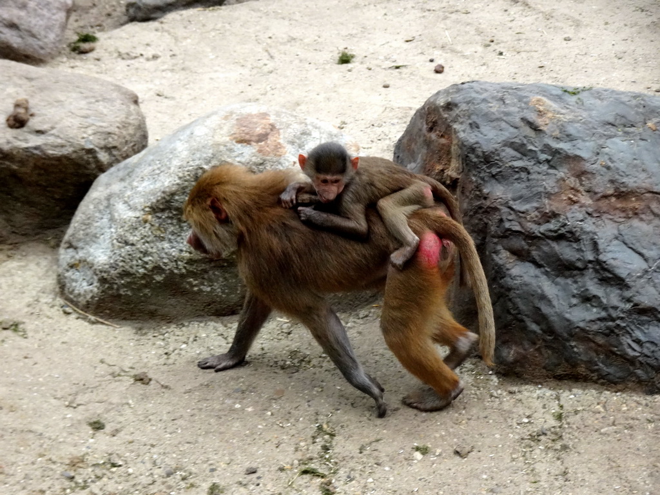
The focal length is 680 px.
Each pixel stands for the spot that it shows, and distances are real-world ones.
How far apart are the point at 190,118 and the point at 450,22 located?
14.5 feet

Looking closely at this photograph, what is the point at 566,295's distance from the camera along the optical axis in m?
4.43

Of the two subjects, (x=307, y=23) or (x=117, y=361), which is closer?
(x=117, y=361)

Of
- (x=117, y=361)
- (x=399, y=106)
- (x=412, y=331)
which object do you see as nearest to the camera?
(x=412, y=331)

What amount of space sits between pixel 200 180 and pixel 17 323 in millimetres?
2162

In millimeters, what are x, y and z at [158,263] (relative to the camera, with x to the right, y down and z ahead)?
(-1384, 127, 5438)

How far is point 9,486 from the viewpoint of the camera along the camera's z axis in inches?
150

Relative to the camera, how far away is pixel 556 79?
8.34 metres

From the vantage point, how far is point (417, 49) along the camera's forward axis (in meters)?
9.50

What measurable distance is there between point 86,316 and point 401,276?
286 cm

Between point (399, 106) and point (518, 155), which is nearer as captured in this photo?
point (518, 155)

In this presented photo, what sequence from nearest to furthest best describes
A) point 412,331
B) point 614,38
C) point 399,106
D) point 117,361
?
1. point 412,331
2. point 117,361
3. point 399,106
4. point 614,38

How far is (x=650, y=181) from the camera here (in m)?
4.59

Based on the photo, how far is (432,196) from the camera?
14.4 feet

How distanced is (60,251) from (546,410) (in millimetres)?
4171

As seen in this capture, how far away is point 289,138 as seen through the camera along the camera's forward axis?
5773 millimetres

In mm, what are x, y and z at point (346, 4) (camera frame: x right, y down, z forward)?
(266, -3920, 10906)

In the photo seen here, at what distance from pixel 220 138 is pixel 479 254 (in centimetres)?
234

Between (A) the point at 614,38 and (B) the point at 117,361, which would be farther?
(A) the point at 614,38

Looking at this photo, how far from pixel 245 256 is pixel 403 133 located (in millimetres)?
2517

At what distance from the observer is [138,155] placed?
600 centimetres

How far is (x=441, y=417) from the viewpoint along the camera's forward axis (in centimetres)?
441

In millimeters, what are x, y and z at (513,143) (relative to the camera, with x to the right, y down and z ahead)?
(1301, -738, 4789)
